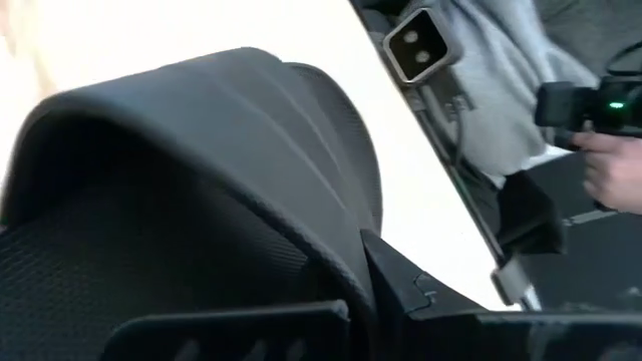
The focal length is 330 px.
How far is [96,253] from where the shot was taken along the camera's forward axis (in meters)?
0.098

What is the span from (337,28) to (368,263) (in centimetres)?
21.8

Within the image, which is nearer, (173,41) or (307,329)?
(307,329)

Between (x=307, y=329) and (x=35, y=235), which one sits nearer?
(x=307, y=329)

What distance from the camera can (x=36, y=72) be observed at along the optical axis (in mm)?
114

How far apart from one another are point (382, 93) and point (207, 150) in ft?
0.687

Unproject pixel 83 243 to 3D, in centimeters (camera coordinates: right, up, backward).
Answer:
(-7.3, -1.8, -9.7)

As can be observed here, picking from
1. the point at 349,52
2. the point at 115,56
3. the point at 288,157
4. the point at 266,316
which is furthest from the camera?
the point at 349,52

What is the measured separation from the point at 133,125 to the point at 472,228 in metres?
0.249

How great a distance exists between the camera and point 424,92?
27.0cm

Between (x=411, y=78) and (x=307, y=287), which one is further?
(x=411, y=78)

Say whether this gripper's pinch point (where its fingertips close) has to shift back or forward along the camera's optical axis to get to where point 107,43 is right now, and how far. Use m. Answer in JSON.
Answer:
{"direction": "forward", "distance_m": 0.025}

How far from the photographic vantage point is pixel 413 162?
239mm

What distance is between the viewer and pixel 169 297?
104 millimetres

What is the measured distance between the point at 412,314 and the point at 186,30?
0.550ft

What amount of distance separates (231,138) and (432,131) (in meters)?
0.236

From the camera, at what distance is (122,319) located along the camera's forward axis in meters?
0.096

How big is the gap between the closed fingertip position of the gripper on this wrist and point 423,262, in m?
0.109

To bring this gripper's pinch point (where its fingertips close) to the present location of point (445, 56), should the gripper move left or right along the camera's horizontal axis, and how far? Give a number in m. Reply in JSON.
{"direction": "right", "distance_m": 0.085}

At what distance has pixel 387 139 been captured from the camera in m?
0.230

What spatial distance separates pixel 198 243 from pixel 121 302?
28mm

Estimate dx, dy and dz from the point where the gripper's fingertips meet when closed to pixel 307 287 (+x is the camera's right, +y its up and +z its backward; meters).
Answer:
(-0.013, -0.002, 0.043)

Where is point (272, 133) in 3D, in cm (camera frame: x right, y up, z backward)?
(-1.3, 1.3, -8.4)

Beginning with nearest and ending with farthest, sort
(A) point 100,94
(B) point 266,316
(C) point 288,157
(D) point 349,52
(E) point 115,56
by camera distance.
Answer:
(B) point 266,316, (A) point 100,94, (C) point 288,157, (E) point 115,56, (D) point 349,52

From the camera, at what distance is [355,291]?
68 mm

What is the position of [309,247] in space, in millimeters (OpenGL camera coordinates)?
(-3, -13, -69)

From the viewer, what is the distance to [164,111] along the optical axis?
0.065 meters
